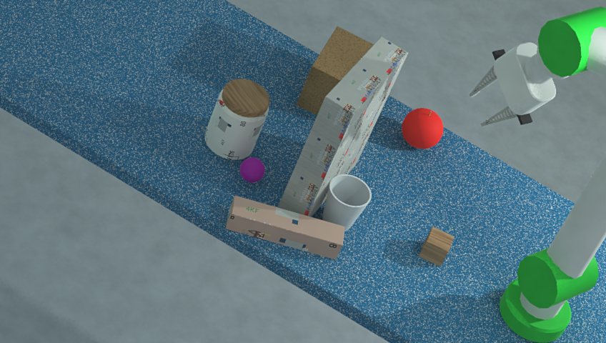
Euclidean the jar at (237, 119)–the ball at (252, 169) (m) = 0.09
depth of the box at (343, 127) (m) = 2.78
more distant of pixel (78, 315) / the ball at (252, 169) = pixel (78, 315)
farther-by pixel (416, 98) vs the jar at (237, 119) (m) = 1.51
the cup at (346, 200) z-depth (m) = 2.98
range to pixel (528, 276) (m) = 2.87
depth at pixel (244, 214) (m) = 2.87
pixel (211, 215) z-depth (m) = 2.90
